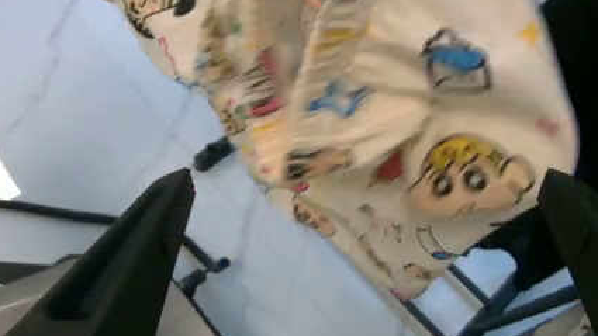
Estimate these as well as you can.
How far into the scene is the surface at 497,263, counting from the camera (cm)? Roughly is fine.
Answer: 106 centimetres
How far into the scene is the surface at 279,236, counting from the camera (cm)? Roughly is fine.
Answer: 105 centimetres
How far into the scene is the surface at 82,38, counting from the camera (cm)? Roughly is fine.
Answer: 126 centimetres
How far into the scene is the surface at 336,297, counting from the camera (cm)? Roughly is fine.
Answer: 99 centimetres
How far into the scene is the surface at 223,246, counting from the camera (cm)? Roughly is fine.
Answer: 102 centimetres
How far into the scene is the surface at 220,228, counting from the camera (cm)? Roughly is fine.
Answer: 104 centimetres
